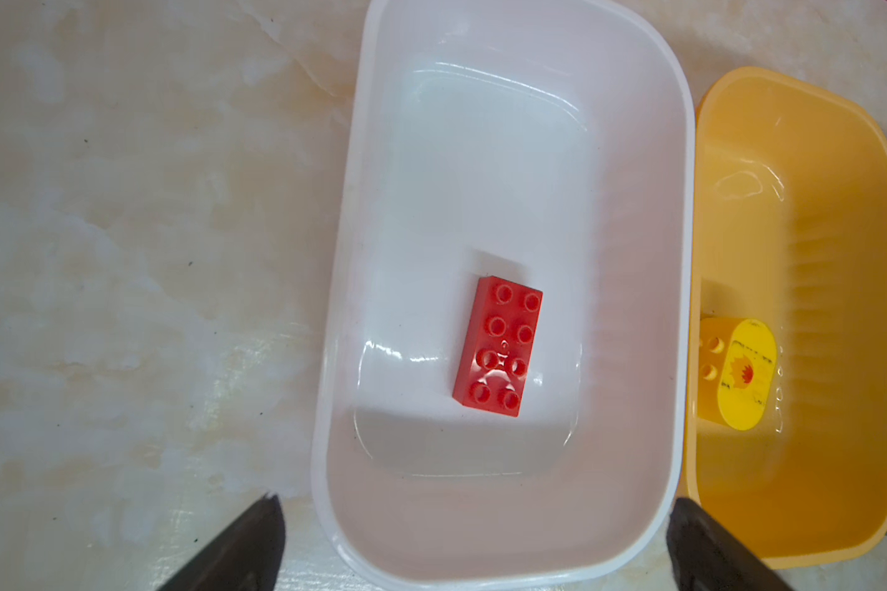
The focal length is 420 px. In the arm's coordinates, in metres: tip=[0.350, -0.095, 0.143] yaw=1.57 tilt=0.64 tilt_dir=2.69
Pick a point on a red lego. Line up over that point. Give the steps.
Red lego: at (498, 356)
Going straight down, the gripper lands at: (392, 410)
Gap right in the image ≈ 0.049 m
Gap up in the image ≈ 0.027 m
Image right, in the arm's axes = (cos(yaw), sin(yaw)) = (cos(1.57), sin(1.57)) = (0.001, 1.000)
Image up, in the arm's axes = (-sin(yaw), cos(yaw)) = (-1.000, 0.001)
Move = gap right × image right + gap up × image up = 0.049 × (0.001, 1.000) + 0.027 × (-1.000, 0.001) = (-0.027, 0.049) m
Goal = tip + move = (0.350, -0.095) + (-0.027, 0.049) = (0.323, -0.046) m
Distance to move = √((-0.027)² + 0.049²) = 0.056 m
Lined up already (within 0.02 m)? 0.056 ≥ 0.02, so no
